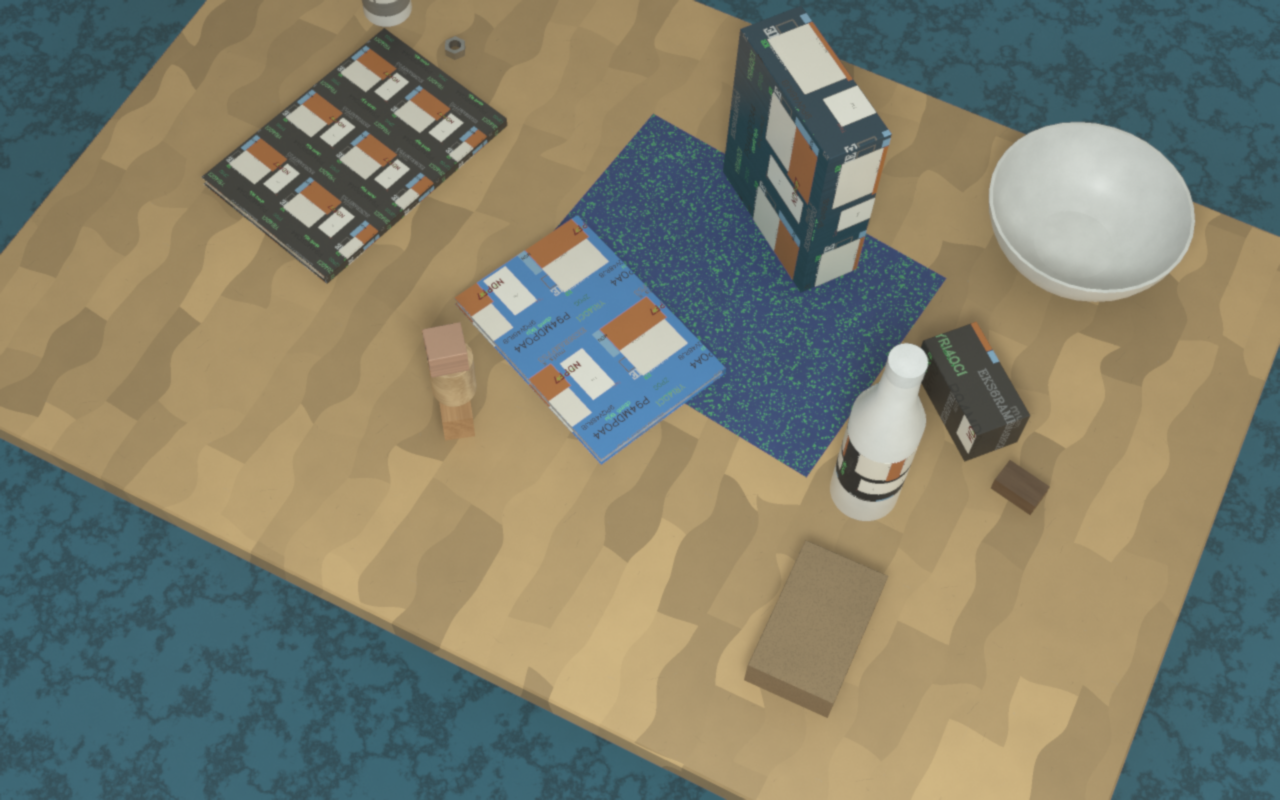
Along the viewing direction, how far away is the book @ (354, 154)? about 1.64 metres
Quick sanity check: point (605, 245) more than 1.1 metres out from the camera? yep
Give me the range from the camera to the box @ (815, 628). about 1.40 metres
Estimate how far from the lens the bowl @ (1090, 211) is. about 1.64 metres
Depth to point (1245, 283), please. about 1.62 metres
